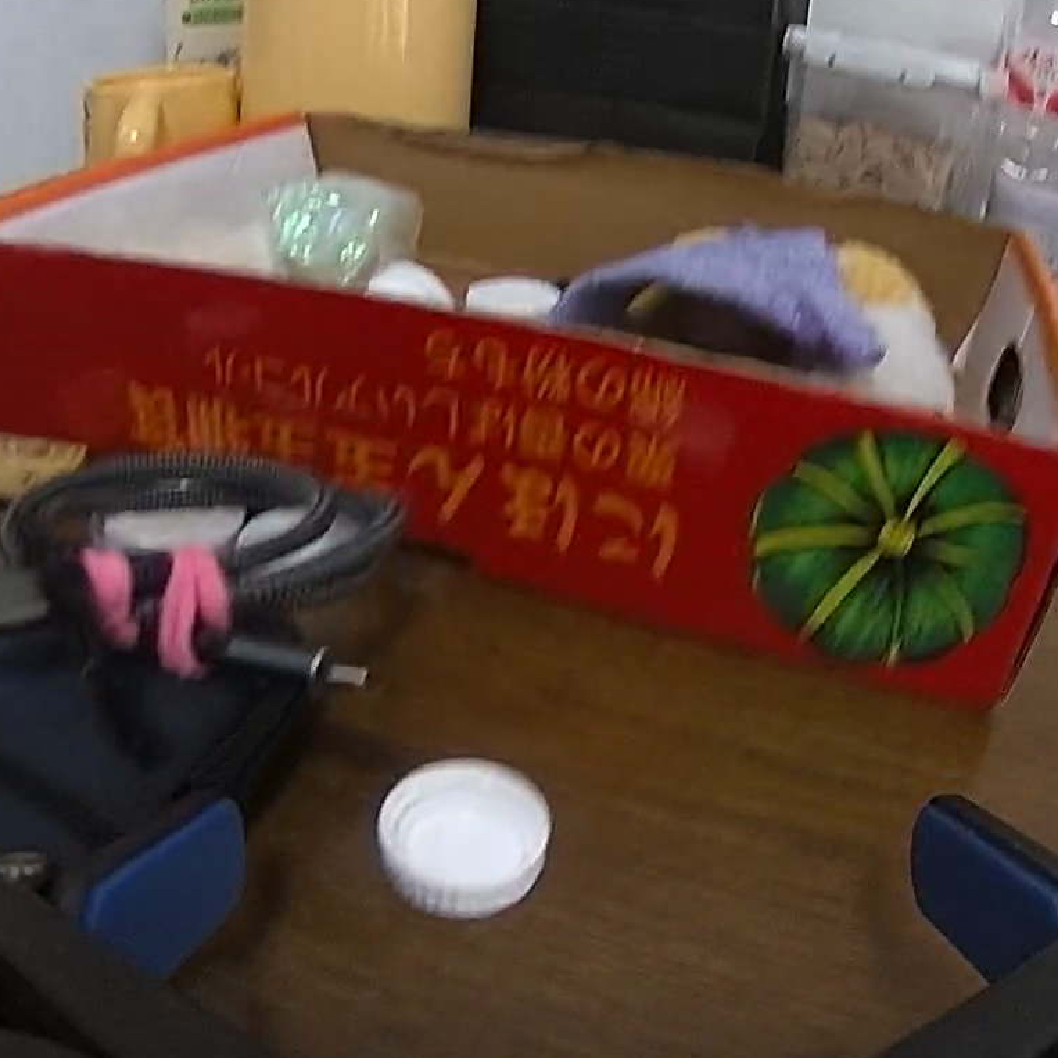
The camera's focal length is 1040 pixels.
If the robot picked up the white round cap located at (459, 825), it would carry it to the box located at (667, 487) by moving it to the right in the frame.
Since the purple cloth located at (784, 280) won't move, the white round cap located at (459, 825) must go to the right in the image to meet it.
the depth move for the white round cap located at (459, 825) to reach the purple cloth located at (784, 280), relative to the camera, is farther
Sliding the box located at (667, 487) over to the white round cap located at (459, 825) would move it in the image in this vertical direction: down.
Toward the white round cap located at (459, 825), the purple cloth located at (784, 280) must move in the image in this vertical direction: down.
